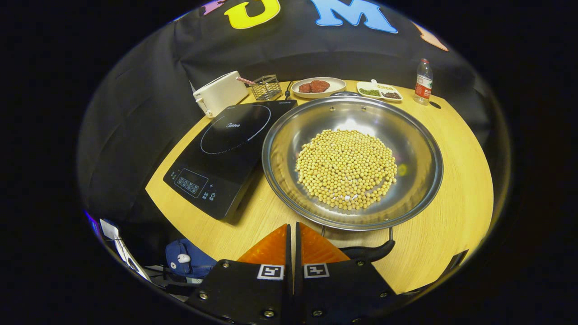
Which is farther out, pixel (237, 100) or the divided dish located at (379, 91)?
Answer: It's pixel (237, 100).
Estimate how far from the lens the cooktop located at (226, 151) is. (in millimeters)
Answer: Around 275 millimeters.
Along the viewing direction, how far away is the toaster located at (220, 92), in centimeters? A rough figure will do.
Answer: The depth is 44 centimeters.
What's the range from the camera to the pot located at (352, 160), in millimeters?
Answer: Roughly 230 millimeters.
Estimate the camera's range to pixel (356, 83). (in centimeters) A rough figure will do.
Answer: Estimated at 48 centimeters.
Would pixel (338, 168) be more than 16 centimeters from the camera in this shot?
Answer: Yes.
